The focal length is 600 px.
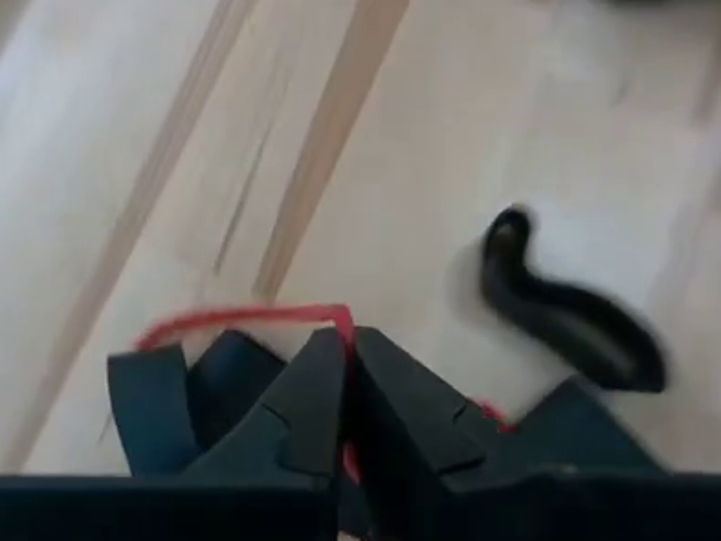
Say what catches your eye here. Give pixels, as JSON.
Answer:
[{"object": "short black rubber band", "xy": [567, 310]}, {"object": "thin red rubber band", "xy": [254, 318]}]

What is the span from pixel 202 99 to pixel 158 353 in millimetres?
77

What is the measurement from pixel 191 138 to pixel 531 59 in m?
0.10

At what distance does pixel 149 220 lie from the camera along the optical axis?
0.536 feet

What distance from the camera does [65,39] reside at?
176mm

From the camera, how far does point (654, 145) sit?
6.63 inches

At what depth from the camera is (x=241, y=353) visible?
14.4 centimetres

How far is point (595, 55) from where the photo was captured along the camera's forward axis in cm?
17.4

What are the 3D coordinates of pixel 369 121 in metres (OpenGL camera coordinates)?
(0.002, 0.042, -0.170)

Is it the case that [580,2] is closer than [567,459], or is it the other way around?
[567,459]

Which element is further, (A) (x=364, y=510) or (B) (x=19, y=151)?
(B) (x=19, y=151)

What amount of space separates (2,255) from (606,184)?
0.17 meters

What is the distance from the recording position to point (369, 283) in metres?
0.16

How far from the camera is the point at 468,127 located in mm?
170

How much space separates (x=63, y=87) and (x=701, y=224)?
18.5cm

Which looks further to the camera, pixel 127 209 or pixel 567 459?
pixel 127 209

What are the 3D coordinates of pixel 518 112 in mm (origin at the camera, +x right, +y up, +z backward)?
(43, 44, -171)

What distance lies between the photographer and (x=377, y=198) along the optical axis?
0.17 meters
